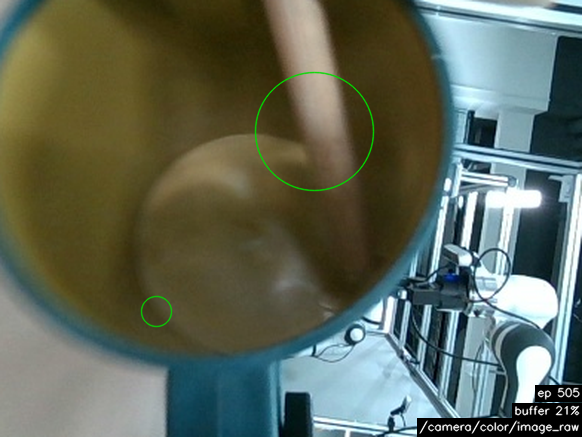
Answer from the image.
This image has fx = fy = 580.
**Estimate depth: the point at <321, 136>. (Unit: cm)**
10.8

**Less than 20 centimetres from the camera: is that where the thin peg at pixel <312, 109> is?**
Yes

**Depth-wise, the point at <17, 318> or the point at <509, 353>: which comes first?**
point at <17, 318>

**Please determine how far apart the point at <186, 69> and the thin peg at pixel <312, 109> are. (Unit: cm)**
4.1

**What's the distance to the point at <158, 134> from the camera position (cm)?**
14.1

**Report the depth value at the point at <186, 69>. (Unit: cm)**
13.1

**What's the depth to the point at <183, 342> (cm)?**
13.0

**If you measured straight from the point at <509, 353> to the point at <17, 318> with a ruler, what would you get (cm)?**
88.1

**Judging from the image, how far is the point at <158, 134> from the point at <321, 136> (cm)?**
5.1

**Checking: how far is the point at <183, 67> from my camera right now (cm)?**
13.0

